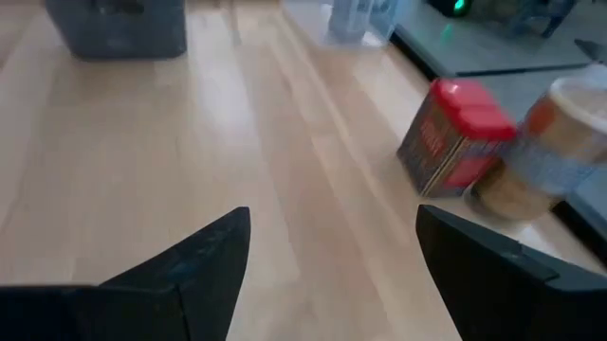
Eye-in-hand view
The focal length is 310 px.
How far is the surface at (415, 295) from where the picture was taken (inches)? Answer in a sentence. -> The distance from the camera to the surface at (415, 295) is 8.4 inches.
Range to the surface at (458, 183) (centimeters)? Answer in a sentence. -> The range from the camera to the surface at (458, 183) is 25.8 centimeters.
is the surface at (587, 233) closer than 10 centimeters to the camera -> nope
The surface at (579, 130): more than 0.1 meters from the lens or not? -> yep
